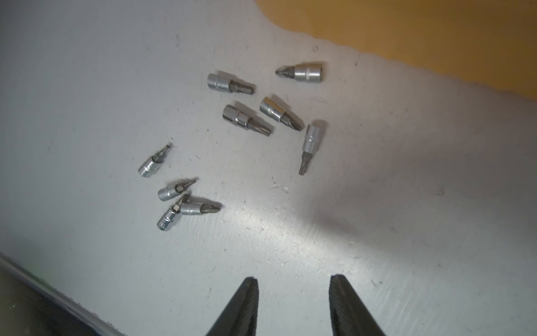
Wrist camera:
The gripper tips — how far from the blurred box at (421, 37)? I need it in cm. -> 15.4 cm
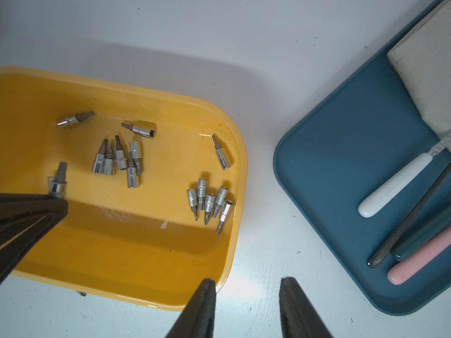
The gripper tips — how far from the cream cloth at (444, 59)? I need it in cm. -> 26.3 cm
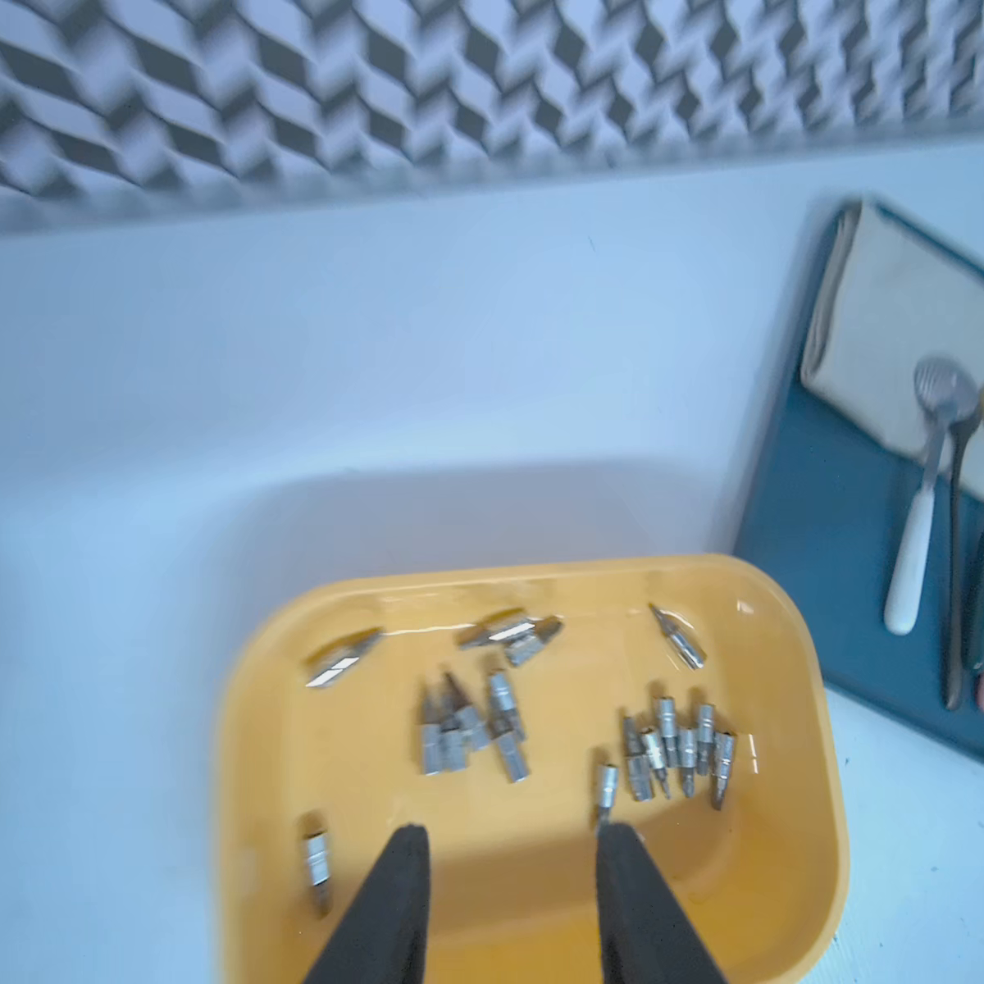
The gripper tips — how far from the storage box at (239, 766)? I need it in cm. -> 14.6 cm
